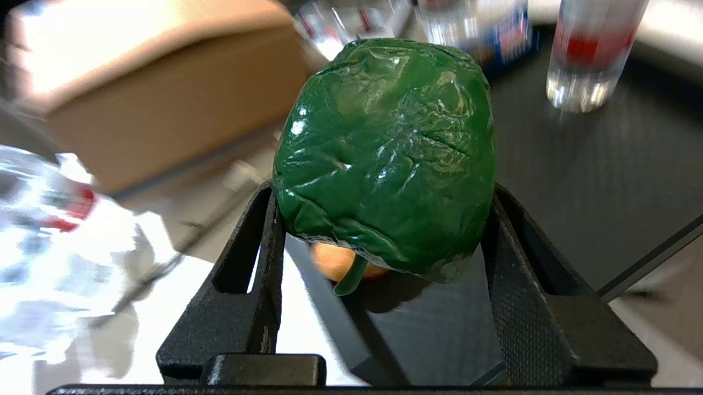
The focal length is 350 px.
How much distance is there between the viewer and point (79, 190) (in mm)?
474

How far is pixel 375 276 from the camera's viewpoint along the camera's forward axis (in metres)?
0.386

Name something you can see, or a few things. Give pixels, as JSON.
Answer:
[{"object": "red label", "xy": [590, 49]}, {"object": "cardboard box", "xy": [159, 93]}]

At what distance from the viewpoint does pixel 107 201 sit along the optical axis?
51.0 centimetres

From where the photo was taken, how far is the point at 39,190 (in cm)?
42.9

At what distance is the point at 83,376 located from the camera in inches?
16.68
